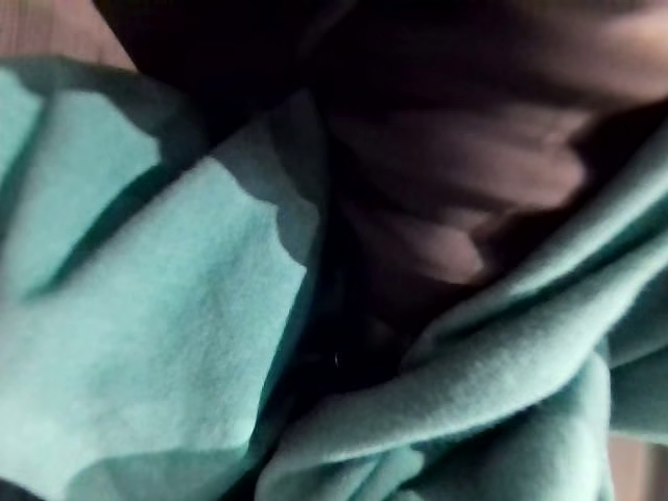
Is pixel (475,380) less than 10 cm out from the lens?
yes
Pixel (126,86) vs pixel (561,74), which is nearer the lens?
pixel (561,74)
Find the real distance, not the image one, between pixel (10,362) and pixel (475,380).
~7 cm
So how far away from us is pixel (67,183) in this picture?
~6 cm
Distance of pixel (592,177) from the lens?
~5 cm
